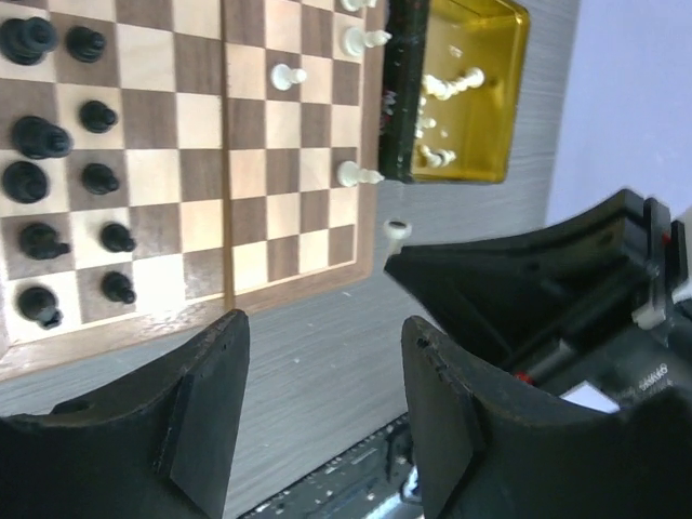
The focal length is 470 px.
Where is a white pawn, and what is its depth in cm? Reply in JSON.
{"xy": [288, 76], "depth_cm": 29.9}
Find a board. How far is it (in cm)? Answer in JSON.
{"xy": [237, 213], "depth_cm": 30.1}
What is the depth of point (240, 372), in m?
0.13
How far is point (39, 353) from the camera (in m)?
0.24
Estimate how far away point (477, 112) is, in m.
0.50
